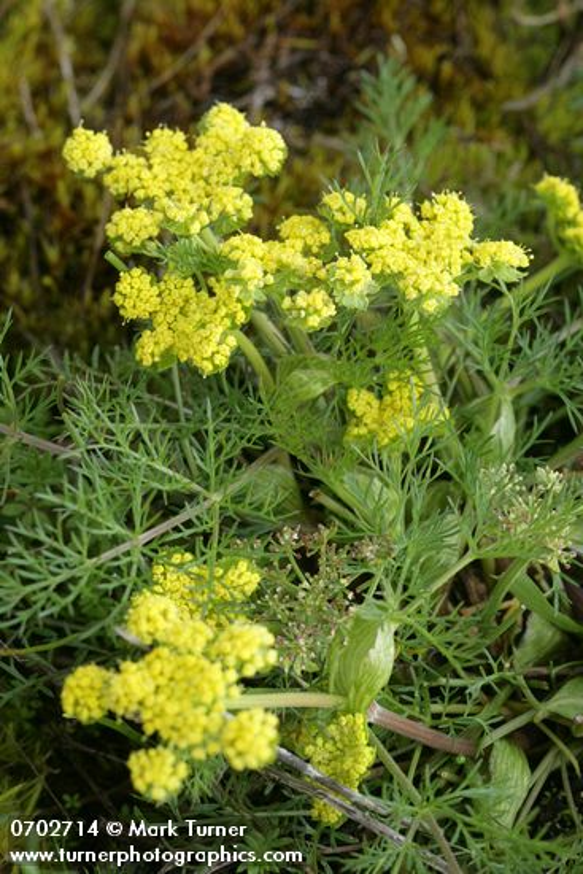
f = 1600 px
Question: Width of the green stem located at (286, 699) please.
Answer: 3 mm.

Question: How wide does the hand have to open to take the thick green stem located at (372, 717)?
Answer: 4 mm.

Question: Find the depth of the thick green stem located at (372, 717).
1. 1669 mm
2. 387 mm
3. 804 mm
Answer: 2

